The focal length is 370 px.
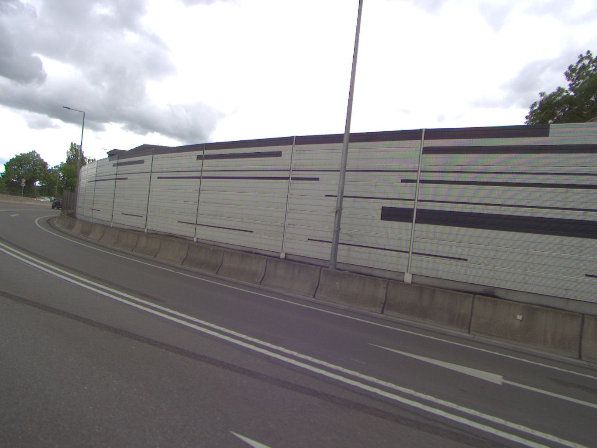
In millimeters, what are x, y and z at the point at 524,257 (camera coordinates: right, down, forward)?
(5615, 789, 9151)

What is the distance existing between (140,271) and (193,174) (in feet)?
21.4

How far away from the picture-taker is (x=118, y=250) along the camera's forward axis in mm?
16828

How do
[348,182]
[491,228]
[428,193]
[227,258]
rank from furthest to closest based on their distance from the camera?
1. [227,258]
2. [348,182]
3. [428,193]
4. [491,228]

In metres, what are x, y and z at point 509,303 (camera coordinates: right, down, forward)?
(4.64, 1.69, 8.08)

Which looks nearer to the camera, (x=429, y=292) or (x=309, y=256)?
(x=429, y=292)

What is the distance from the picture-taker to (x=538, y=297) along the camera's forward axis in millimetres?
8966

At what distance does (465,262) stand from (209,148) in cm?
1105

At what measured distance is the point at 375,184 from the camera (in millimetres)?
11250

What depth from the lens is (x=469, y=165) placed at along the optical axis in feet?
32.5

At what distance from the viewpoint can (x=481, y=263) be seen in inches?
378

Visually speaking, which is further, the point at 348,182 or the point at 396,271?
the point at 348,182

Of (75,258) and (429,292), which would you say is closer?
(429,292)

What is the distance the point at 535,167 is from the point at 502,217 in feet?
4.54

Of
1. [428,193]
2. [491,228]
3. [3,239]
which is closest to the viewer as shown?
[491,228]

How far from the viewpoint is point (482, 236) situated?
963cm

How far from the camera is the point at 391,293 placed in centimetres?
938

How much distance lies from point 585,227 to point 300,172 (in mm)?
8037

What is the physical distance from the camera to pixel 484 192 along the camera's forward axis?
969 centimetres

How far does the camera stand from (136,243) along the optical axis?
16740mm

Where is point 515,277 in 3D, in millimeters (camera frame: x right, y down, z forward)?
(5449, 1307, 9225)

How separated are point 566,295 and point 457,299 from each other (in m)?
2.60

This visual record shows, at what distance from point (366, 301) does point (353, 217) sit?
2946mm
